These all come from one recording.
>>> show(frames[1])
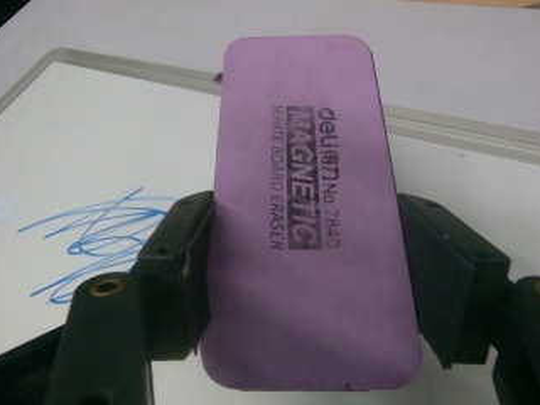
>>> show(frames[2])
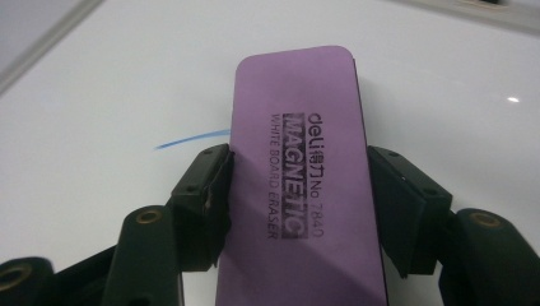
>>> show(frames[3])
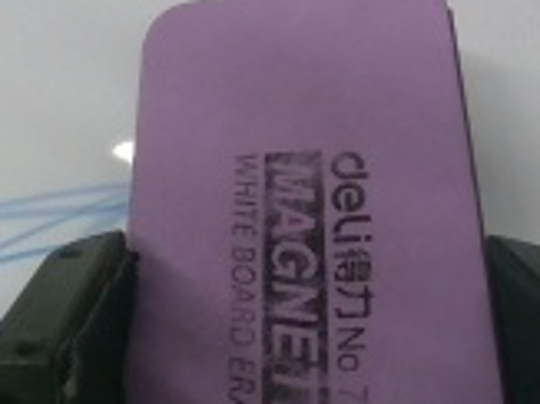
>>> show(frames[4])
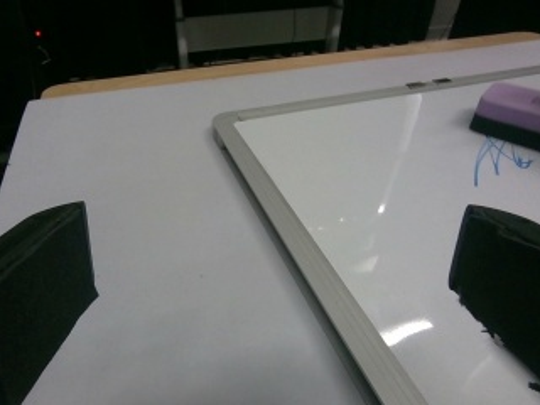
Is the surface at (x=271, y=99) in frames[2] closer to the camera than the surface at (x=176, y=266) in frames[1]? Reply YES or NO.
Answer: NO
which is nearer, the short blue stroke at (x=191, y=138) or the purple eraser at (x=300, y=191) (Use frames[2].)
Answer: the purple eraser
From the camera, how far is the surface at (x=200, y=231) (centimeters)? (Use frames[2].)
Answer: 6.9 centimetres
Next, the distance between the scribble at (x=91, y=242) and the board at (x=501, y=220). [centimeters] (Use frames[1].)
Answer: 21.1 centimetres
